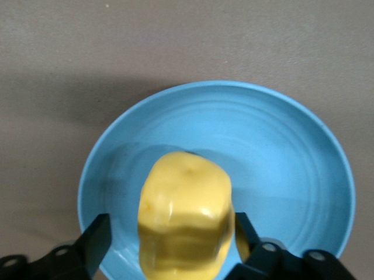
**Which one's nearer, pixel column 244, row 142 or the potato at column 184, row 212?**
The potato at column 184, row 212.

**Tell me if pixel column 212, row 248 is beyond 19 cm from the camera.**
No.

